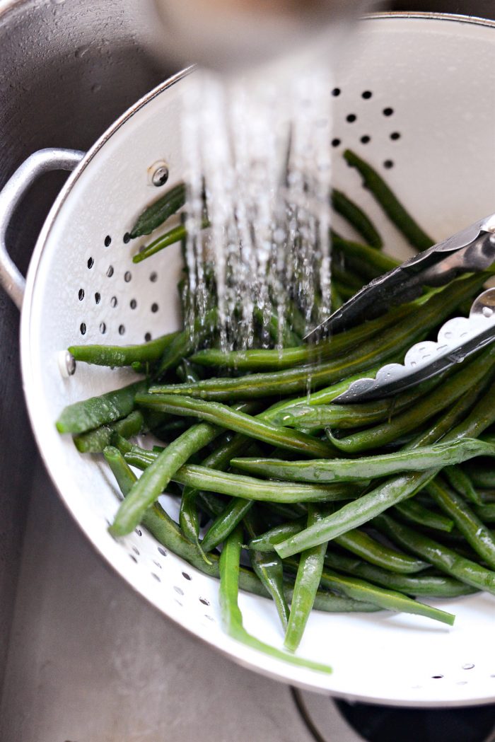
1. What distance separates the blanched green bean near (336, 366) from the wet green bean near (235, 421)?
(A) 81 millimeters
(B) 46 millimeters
B
